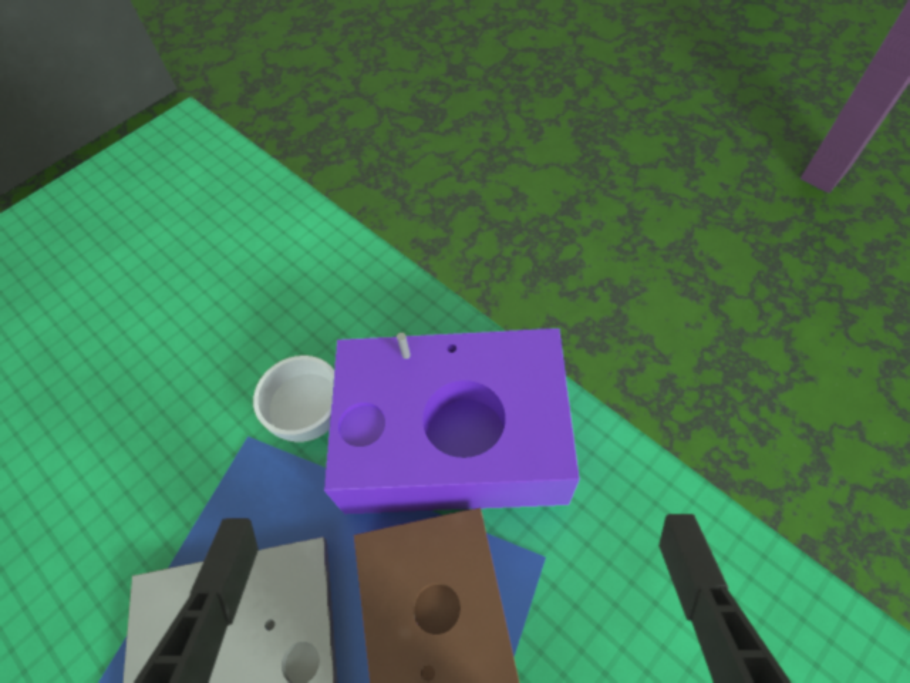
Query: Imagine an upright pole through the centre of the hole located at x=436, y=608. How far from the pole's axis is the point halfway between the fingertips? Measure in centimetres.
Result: About 2.1 centimeters.
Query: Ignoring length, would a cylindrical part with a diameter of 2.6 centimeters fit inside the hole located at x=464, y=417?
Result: Yes.
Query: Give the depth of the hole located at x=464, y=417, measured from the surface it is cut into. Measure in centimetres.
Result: About 2.8 centimeters.
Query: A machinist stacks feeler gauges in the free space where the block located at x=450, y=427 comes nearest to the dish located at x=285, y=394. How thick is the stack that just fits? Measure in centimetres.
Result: About 0.5 centimeters.
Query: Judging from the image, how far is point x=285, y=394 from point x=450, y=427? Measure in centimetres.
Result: About 12.9 centimeters.
